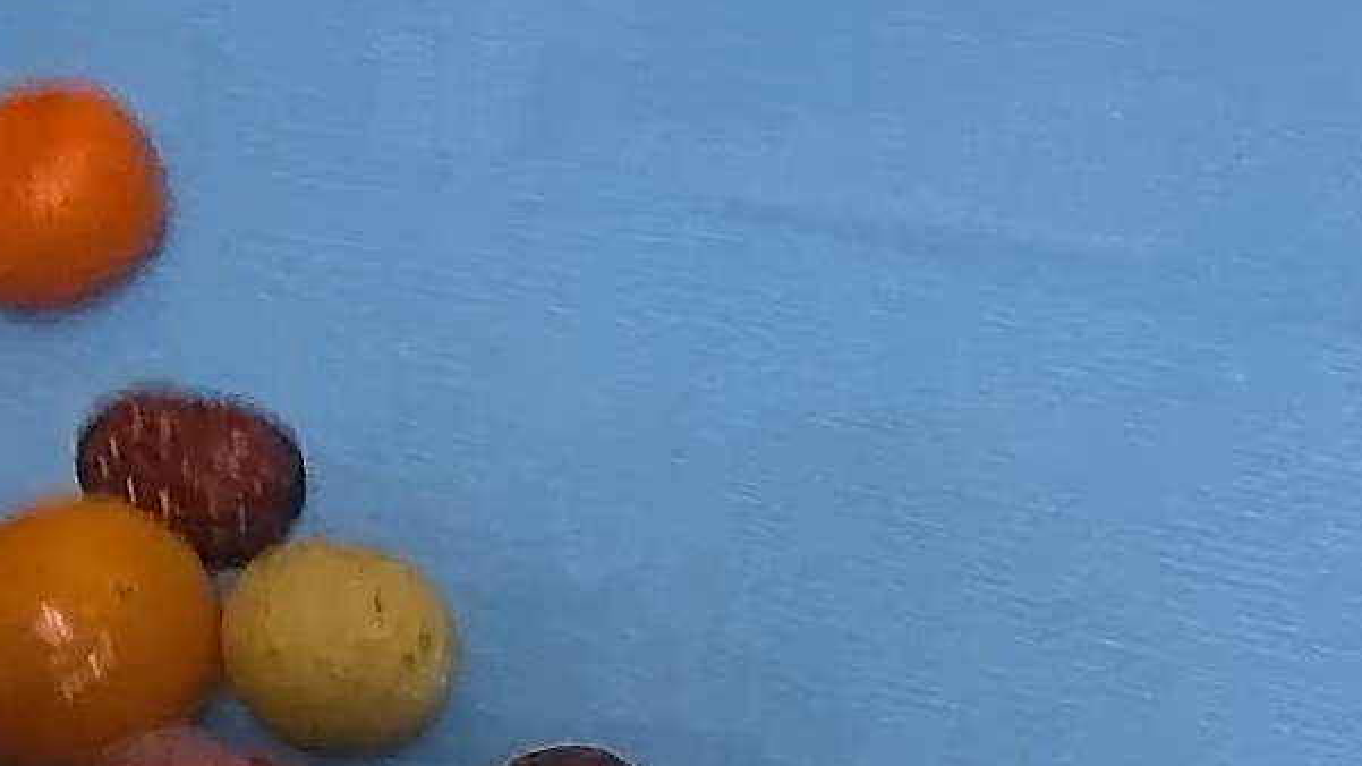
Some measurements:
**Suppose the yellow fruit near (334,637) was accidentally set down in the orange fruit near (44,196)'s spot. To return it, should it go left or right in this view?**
right

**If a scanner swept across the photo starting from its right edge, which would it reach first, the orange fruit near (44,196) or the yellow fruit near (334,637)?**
the yellow fruit

